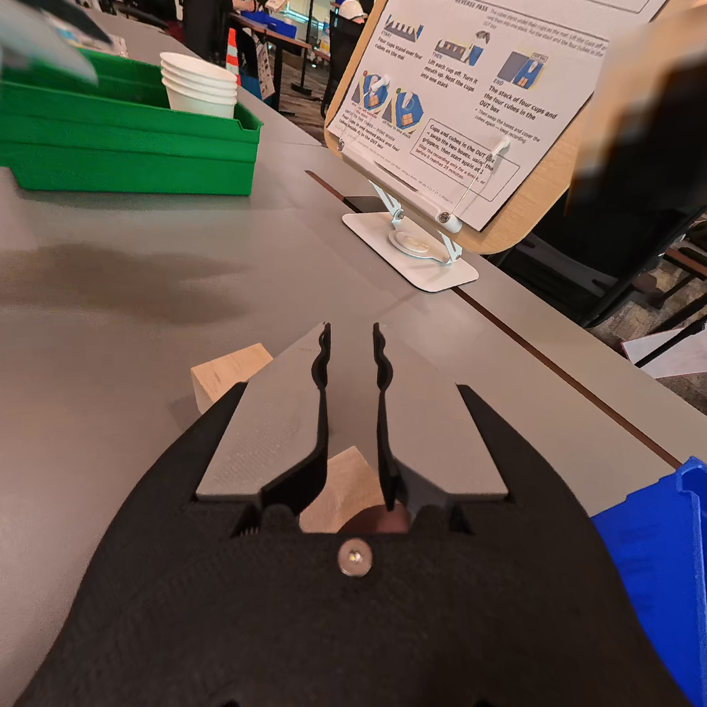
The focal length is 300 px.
(1) Depth reading at the spot at pixel (510, 191)?
Solution: roughly 30.8 cm
(2) what depth is the spot at pixel (256, 139) at
Solution: roughly 42.0 cm
(3) Is the spot at pixel (56, 524) more than 9.8 cm from where the picture was taken?
Solution: yes
(4) camera to the spot at pixel (212, 380) distance pls
Solution: roughly 19.1 cm
